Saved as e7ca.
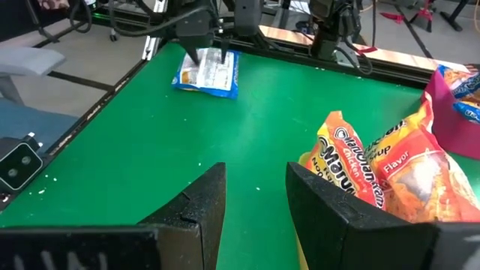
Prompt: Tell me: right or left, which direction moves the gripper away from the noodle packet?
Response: left

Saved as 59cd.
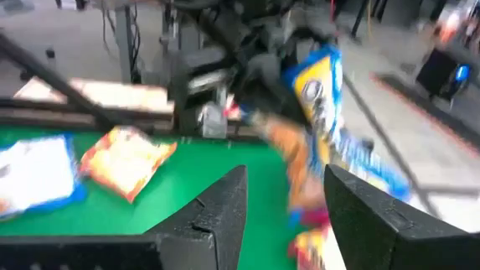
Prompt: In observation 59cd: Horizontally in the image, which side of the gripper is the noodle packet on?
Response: left

